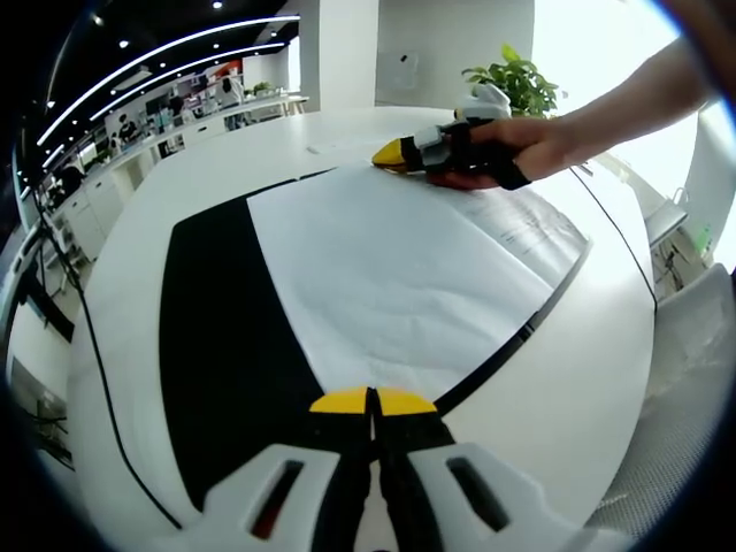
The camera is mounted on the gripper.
Compute the depth of the folder at (x=220, y=334) in camera coordinates. -> 14.1 centimetres.
Compute the depth of the blank page at (x=391, y=265) in camera coordinates. -> 18.6 centimetres.
Compute the depth of the surface at (x=253, y=185) in camera coordinates. -> 30.1 centimetres.
Compute the depth of the surface at (x=491, y=373) in camera coordinates. -> 12.8 centimetres.
Compute the depth of the surface at (x=336, y=220) in camera coordinates. -> 22.9 centimetres.
Compute the depth of the surface at (x=376, y=309) in camera coordinates. -> 15.8 centimetres.
From the folder at (x=220, y=334), how far is the surface at (x=336, y=220)? -> 14.7 centimetres.
Out of the surface at (x=253, y=161) and the surface at (x=504, y=388), which is closer in? -> The surface at (x=504, y=388).
